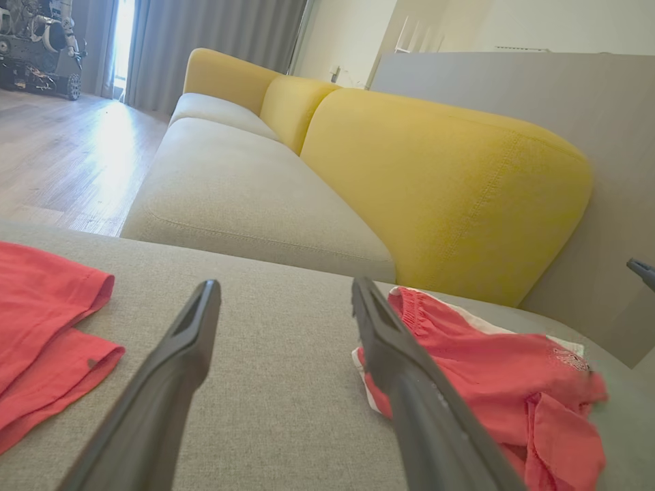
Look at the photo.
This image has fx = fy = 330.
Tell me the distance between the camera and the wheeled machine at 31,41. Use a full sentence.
From the lens, the wheeled machine at 31,41 is about 2.24 m away.
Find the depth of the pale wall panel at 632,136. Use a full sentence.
The scene depth at the pale wall panel at 632,136 is 0.75 m.
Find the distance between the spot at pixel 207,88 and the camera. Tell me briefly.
The spot at pixel 207,88 sits 2.56 m from the camera.
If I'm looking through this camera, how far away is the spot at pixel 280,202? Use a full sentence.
The distance from the camera to the spot at pixel 280,202 comes out to 0.72 m.
